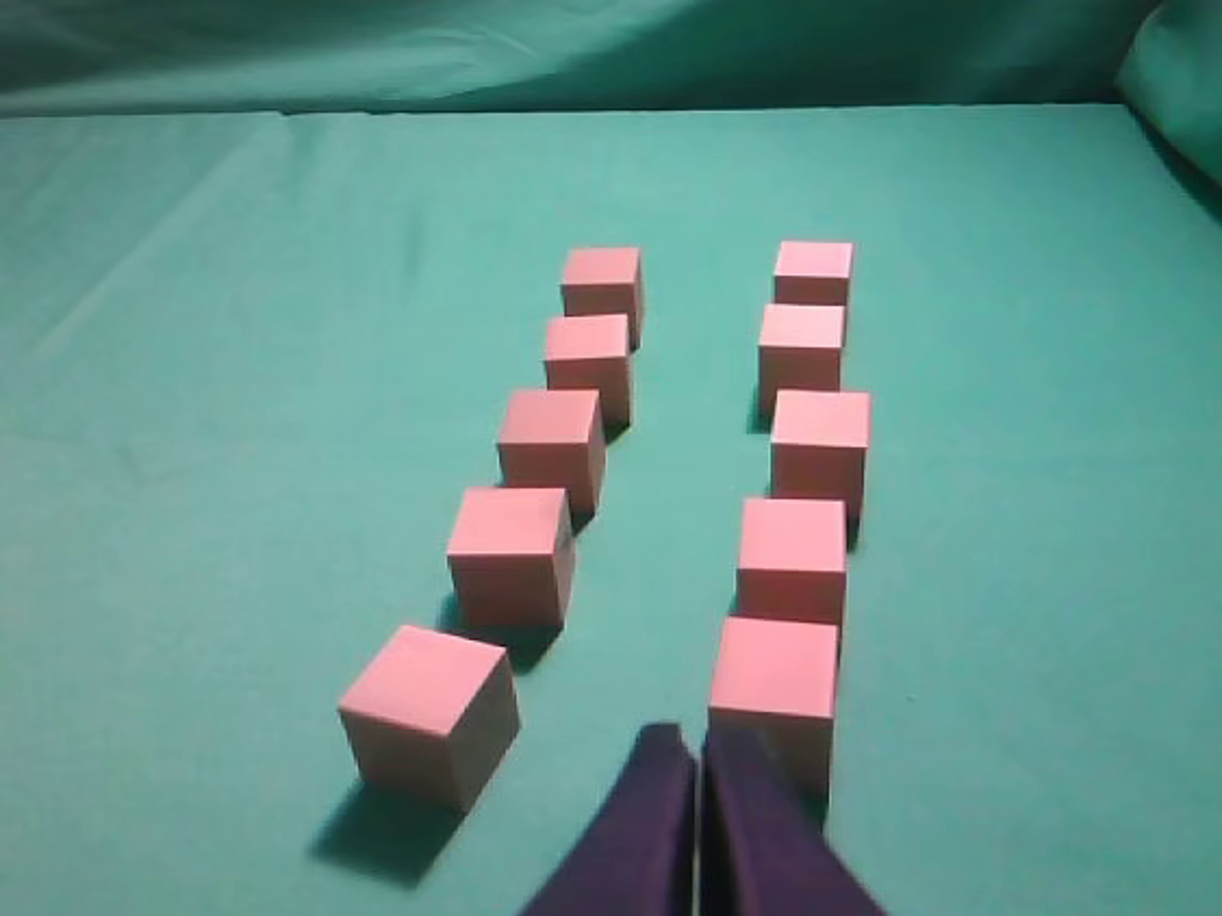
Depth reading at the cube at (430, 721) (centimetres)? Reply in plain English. Its depth is about 24.5 cm.
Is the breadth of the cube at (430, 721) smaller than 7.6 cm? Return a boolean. true
